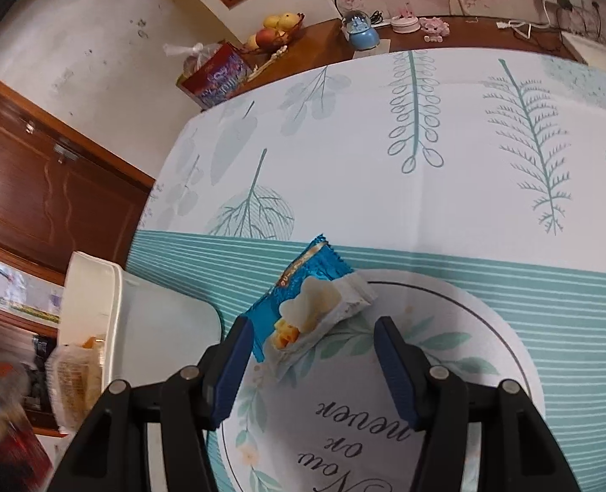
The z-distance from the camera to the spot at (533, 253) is 0.090 meters.
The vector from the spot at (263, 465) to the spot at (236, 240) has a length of 0.167 meters.
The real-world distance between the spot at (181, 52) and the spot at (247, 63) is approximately 0.241 meters.
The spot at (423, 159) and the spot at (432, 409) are 0.134 meters apart.
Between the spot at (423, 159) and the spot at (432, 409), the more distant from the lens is the spot at (423, 159).
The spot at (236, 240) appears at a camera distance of 0.200 meters.
